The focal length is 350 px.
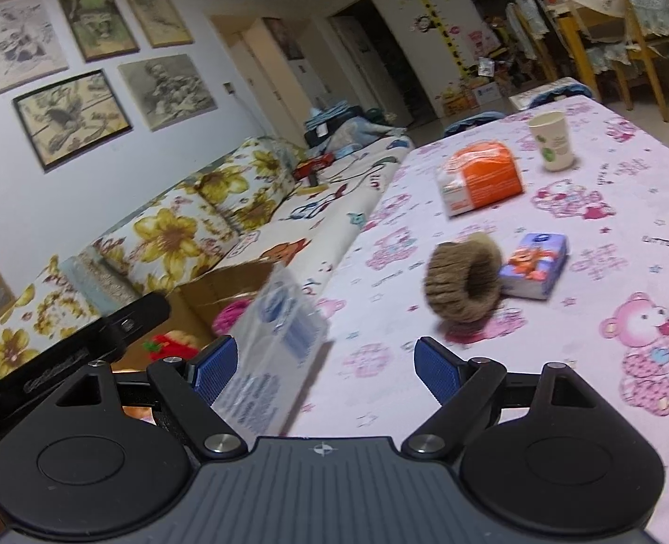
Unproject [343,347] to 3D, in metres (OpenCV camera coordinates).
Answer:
(0.009, 0.070, 0.319)

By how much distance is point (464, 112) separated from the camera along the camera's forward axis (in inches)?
118.97

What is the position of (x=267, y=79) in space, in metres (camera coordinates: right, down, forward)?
(-0.531, -1.528, 2.453)

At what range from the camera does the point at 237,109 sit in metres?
1.77

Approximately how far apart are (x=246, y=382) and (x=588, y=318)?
0.786 feet

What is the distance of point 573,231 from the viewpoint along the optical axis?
0.27 m

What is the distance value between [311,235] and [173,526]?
3.094 ft

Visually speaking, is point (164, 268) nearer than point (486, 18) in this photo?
Yes

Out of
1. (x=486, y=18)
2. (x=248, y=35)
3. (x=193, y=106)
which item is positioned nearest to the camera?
(x=193, y=106)

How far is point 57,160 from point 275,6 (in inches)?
102.23

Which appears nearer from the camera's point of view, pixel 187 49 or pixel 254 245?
pixel 254 245

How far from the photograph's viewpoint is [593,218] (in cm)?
26.1

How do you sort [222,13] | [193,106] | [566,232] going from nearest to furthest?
1. [566,232]
2. [193,106]
3. [222,13]

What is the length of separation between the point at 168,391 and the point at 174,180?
4.848 ft

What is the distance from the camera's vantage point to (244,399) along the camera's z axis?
0.23m

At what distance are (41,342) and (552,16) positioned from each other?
233.6 centimetres

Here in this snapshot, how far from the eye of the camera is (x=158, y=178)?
1.27m

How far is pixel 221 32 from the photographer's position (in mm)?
2043

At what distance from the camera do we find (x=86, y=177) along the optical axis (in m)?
0.99

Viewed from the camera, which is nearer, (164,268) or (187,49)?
(164,268)

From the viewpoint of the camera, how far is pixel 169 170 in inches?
51.99

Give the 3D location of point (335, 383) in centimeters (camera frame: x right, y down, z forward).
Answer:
(0.1, 9.3, 28.2)

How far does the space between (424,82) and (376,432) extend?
373.8cm
